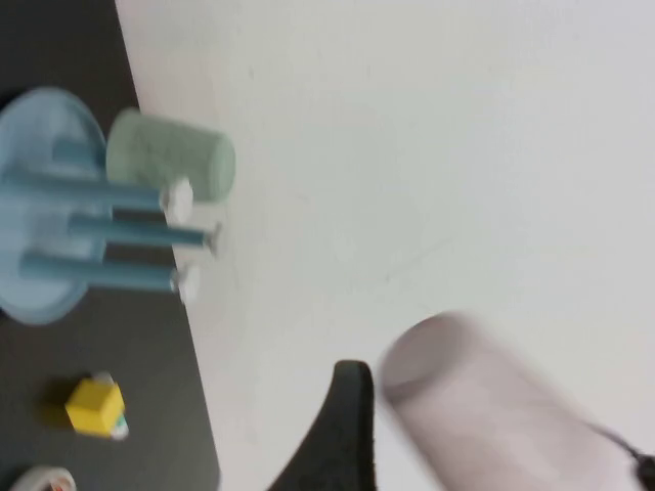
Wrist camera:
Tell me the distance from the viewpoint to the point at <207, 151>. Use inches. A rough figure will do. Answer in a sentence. Seen from the camera, the point at <207, 151> lies at a depth of 21 inches.
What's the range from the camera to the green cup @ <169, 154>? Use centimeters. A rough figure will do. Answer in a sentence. From where the picture was taken, the green cup @ <169, 154> is about 53 centimeters away.
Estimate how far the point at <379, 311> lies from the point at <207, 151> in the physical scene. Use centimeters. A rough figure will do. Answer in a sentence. The vector from the point at <207, 151> to the point at <379, 311> has a length of 37 centimeters.
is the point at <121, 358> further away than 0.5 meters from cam yep
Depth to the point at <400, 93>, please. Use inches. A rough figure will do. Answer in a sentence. Seen from the camera, the point at <400, 93> lies at a depth of 25 inches.
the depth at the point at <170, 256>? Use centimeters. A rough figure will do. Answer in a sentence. In this image, the depth of the point at <170, 256> is roughly 84 centimeters.
